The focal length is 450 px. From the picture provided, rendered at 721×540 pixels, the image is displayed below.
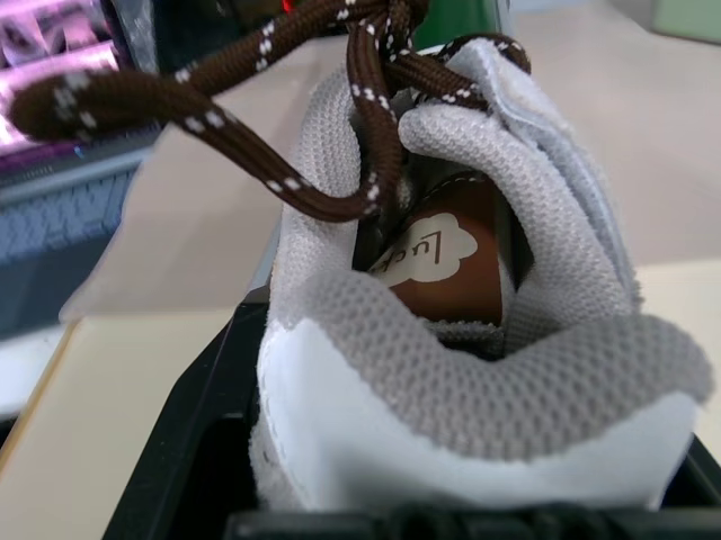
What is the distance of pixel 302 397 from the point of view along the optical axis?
0.204 ft

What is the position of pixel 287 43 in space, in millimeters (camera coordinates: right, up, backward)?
(-10, 33, -64)

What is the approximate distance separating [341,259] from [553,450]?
0.124ft

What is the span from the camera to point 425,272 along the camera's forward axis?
74 millimetres

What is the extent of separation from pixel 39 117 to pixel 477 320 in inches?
2.74

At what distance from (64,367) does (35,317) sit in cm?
18.7

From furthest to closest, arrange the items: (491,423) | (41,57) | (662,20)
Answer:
(41,57)
(662,20)
(491,423)

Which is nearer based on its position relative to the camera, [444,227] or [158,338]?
[444,227]

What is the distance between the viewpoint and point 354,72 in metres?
0.066

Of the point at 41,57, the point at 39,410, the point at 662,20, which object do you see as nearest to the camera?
the point at 39,410

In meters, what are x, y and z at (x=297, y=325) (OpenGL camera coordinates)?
(-0.008, -0.007, -0.060)

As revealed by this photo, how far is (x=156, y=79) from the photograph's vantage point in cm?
6.2

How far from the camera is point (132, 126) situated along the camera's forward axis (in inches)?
2.53

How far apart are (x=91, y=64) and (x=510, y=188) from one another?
58.9cm

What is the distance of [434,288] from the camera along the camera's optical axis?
0.072m

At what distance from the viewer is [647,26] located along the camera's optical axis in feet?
1.284

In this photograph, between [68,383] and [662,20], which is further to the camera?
[662,20]

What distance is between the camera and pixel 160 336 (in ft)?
0.716

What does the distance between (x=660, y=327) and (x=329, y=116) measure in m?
0.055

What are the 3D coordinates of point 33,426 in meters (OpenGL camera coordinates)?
(-0.139, -0.067, -0.188)

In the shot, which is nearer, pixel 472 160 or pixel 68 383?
pixel 472 160

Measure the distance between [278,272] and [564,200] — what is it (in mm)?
41

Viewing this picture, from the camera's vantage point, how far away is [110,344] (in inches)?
8.53
